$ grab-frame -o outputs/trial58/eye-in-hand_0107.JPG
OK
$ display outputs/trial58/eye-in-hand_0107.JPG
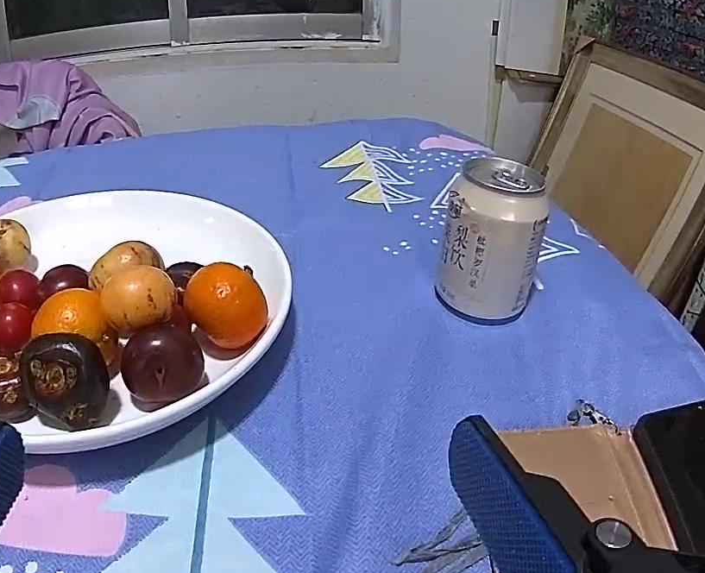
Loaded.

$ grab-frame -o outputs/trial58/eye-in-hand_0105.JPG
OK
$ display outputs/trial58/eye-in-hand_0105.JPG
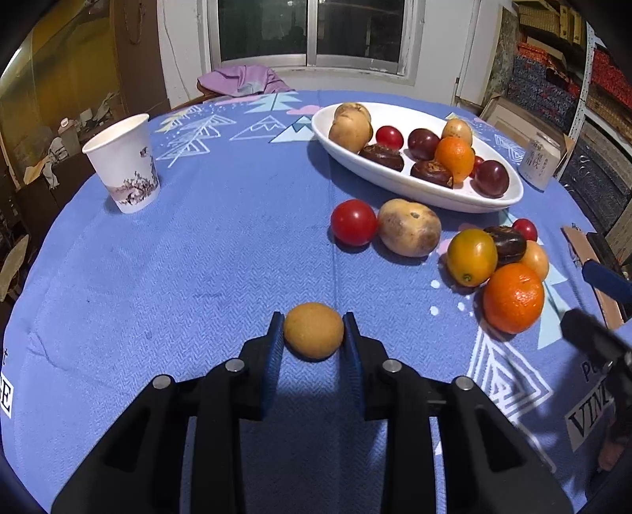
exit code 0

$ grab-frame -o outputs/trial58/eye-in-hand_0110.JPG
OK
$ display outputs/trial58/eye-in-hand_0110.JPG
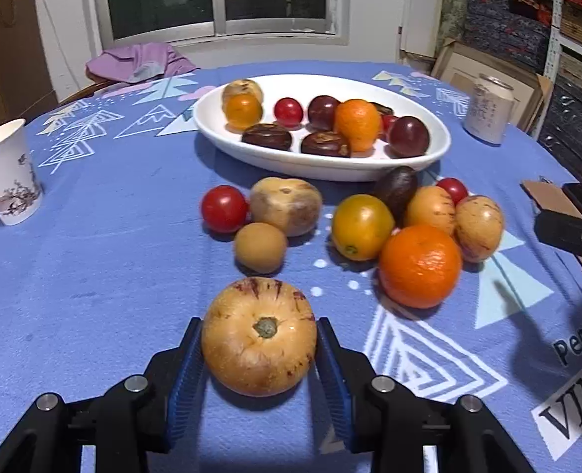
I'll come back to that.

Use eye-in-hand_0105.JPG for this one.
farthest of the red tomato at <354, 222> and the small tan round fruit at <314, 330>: red tomato
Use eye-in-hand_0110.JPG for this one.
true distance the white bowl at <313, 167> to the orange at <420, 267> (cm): 9.9
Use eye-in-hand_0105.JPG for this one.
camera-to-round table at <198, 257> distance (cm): 15.6
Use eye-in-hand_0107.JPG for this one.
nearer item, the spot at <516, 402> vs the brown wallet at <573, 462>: brown wallet at <573, 462>
